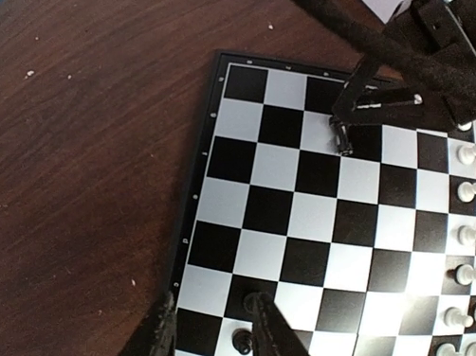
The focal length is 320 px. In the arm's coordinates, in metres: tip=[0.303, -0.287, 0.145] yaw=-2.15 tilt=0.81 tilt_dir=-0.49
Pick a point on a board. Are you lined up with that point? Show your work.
Board: at (349, 240)
Going straight down, the gripper lands at: (230, 284)
Error right in the picture ≈ 0.083 m
Error up in the picture ≈ 0.026 m
Picture right, in the arm's axes = (cos(yaw), sin(yaw)) = (cos(-2.15), sin(-2.15)) = (-0.547, -0.837)
Picture up, in the arm's axes = (-sin(yaw), cos(yaw)) = (0.837, -0.547)
Move = error right × picture right + error up × picture up = 0.083 × (-0.547, -0.837) + 0.026 × (0.837, -0.547) = (-0.024, -0.084) m
Goal = tip + move = (0.303, -0.287) + (-0.024, -0.084) = (0.279, -0.371) m
Length of the move = √((-0.024)² + (-0.084)²) = 0.087 m
Lined up (within 0.02 m)? 0.087 ≥ 0.02, so no
